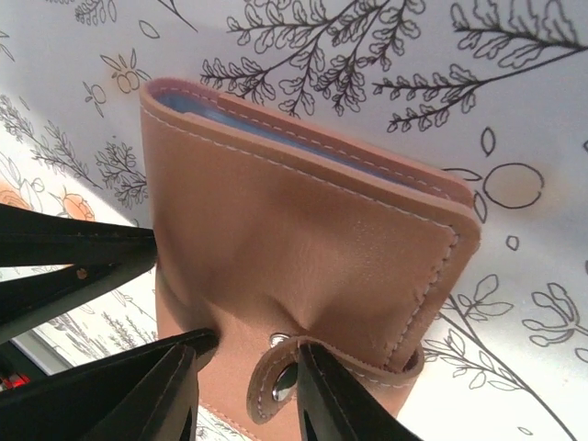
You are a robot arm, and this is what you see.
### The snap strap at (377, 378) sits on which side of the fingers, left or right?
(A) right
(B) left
A

